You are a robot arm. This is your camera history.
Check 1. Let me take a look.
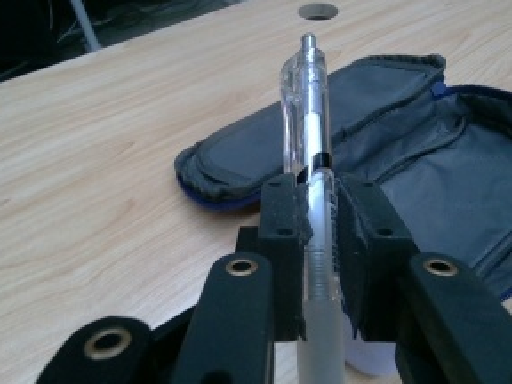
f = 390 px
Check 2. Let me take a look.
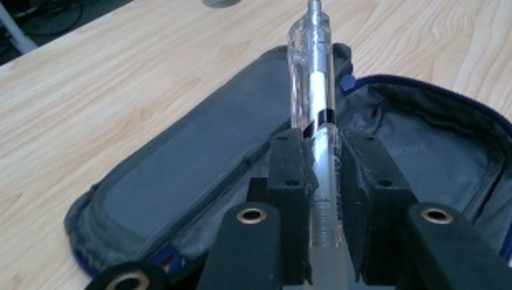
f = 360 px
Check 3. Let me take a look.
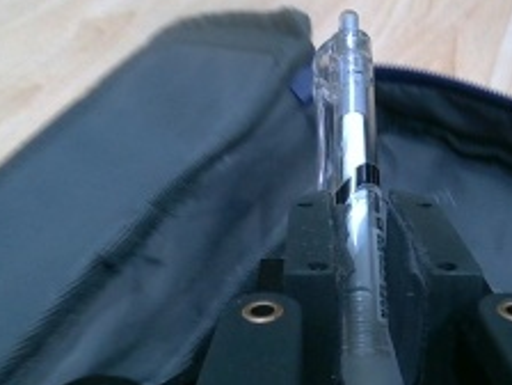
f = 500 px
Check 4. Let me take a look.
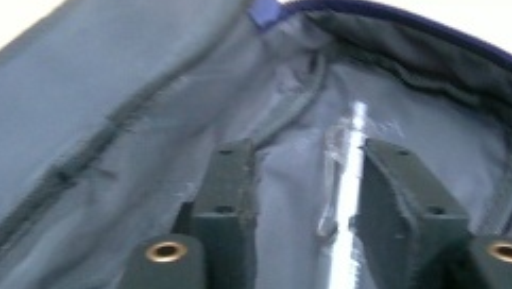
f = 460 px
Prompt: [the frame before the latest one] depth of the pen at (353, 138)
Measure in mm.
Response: 125

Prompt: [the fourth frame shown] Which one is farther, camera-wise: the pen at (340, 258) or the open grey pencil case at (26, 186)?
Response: pen

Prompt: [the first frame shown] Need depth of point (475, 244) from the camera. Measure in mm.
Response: 221

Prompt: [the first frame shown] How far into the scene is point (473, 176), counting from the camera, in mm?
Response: 259

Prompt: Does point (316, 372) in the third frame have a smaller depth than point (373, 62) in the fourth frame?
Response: yes

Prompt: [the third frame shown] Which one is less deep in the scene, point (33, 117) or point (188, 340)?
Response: point (188, 340)

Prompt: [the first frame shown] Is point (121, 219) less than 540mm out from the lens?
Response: yes

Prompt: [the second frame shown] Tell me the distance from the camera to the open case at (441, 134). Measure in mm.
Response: 238

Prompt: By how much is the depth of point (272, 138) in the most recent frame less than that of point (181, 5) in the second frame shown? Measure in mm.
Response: 241

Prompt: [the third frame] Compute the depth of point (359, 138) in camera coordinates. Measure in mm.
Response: 125

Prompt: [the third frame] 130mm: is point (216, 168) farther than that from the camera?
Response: yes

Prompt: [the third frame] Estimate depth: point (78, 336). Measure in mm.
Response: 142

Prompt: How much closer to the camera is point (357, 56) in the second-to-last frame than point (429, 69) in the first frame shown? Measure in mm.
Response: 146

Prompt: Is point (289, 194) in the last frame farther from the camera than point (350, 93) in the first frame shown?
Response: no

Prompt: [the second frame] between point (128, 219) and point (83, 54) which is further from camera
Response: point (83, 54)

